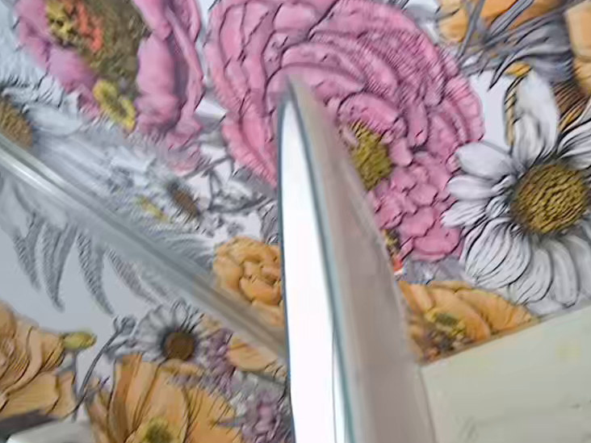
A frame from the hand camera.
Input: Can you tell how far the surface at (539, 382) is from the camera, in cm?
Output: That's 54.6 cm.
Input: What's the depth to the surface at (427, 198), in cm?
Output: Its depth is about 62.0 cm.
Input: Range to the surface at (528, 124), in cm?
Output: Approximately 48.5 cm.
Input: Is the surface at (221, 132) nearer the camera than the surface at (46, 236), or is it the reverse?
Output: the surface at (221, 132)
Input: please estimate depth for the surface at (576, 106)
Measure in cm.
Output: Roughly 44.7 cm.
